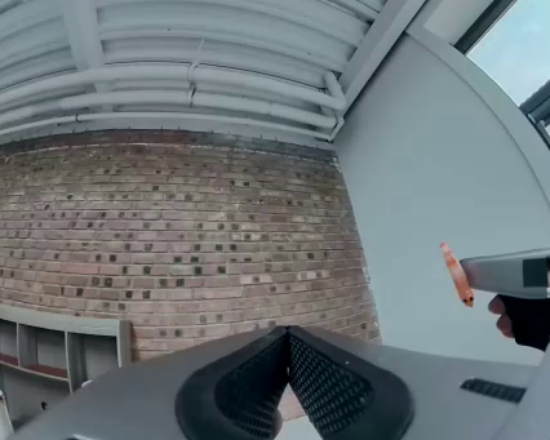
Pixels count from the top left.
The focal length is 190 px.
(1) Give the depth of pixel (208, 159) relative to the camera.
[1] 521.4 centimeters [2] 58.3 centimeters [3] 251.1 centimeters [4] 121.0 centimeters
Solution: 4
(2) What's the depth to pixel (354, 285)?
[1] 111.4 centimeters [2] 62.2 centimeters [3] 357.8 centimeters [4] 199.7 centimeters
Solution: 1
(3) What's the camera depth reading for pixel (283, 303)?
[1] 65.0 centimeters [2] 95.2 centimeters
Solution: 2
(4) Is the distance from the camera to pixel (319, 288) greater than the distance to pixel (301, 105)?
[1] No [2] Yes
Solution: 1
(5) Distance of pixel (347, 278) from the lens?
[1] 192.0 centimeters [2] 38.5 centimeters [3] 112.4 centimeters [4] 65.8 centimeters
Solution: 3
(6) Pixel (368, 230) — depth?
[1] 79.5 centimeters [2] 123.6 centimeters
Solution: 2
